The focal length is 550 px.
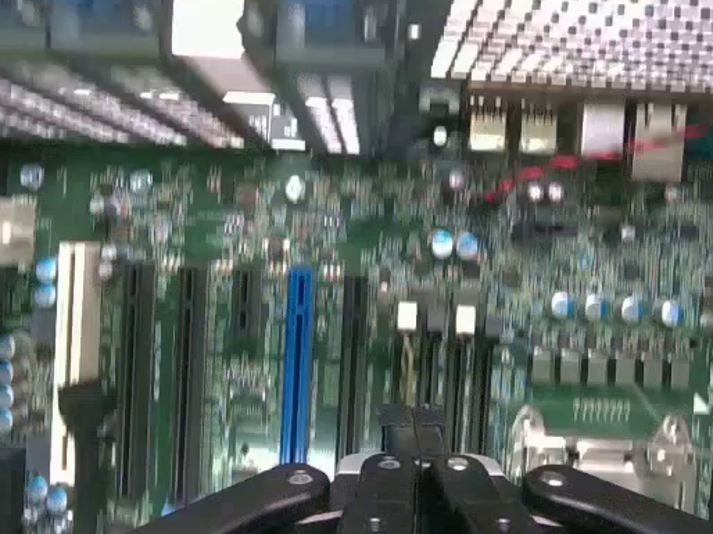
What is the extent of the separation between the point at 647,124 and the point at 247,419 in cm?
18.6

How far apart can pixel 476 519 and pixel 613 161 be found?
15.9 cm

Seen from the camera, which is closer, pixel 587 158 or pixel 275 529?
pixel 275 529

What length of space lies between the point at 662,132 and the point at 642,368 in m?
0.089

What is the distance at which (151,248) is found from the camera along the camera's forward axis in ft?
0.683

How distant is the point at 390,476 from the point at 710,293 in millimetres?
163

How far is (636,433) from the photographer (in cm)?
20.2

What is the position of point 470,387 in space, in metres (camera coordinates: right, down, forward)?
(0.043, 0.045, 0.205)

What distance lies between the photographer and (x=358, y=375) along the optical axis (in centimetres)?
20.7

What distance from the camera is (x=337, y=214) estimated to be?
20.6 cm

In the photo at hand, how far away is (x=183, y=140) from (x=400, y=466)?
14.9cm

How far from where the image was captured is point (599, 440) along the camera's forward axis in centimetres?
20.3

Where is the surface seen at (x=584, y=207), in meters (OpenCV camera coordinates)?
(0.086, -0.022, 0.201)

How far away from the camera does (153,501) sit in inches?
8.23

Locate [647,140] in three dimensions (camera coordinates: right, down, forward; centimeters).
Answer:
(10.8, -4.7, 19.7)

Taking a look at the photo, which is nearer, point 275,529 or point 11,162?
point 275,529

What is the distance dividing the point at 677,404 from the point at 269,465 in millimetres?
156

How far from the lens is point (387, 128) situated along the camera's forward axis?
0.664 feet

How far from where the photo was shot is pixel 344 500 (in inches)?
4.00

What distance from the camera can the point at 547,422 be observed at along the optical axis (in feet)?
0.667

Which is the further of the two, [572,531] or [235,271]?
[235,271]
